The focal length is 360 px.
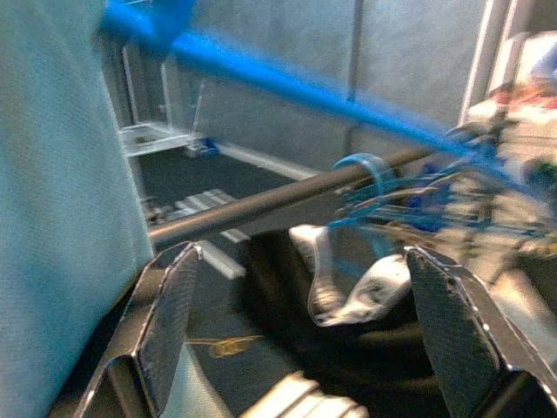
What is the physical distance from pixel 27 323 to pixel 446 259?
0.09m

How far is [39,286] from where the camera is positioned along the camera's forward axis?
2.49 inches

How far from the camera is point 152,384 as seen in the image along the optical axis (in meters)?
0.07

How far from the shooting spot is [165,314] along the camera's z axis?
0.08m

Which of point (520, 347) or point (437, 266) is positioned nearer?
point (520, 347)

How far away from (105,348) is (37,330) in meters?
0.01

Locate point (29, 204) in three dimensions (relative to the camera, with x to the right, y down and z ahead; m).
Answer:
(-0.049, -0.001, 0.068)

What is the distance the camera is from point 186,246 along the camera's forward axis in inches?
3.72

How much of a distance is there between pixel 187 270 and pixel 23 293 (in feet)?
0.12

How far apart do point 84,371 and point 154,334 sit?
0.043 feet

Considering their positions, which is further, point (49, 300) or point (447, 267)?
point (447, 267)

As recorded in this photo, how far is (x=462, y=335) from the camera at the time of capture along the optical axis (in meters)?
0.08

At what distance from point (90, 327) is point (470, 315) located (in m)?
0.08

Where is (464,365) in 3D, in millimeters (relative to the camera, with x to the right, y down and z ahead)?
(39, 33, 74)

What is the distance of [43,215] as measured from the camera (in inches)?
2.72

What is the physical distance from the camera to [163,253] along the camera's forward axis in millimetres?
88

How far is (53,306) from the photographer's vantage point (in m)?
0.06

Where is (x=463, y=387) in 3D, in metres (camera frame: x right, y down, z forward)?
(0.039, 0.038, 0.074)

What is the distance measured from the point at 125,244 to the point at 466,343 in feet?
0.26

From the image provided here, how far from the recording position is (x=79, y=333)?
0.07 meters
